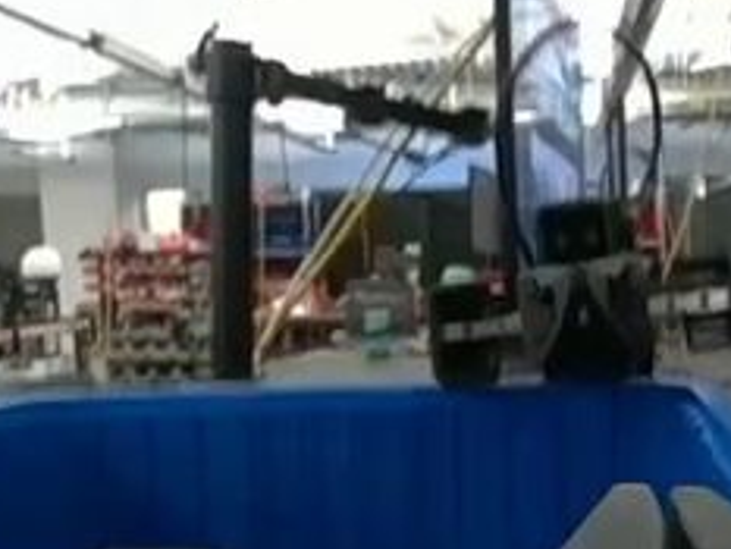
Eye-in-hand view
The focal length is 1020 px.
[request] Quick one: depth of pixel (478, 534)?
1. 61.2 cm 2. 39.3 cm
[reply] 1. 61.2 cm
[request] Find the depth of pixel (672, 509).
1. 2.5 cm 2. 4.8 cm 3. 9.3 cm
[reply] 3. 9.3 cm
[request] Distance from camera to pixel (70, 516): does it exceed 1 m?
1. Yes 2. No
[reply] 2. No
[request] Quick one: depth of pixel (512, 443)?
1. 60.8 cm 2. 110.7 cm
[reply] 1. 60.8 cm
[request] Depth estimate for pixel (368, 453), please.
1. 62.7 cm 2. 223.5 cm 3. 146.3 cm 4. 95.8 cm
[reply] 1. 62.7 cm
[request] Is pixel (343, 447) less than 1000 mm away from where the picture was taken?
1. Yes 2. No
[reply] 1. Yes
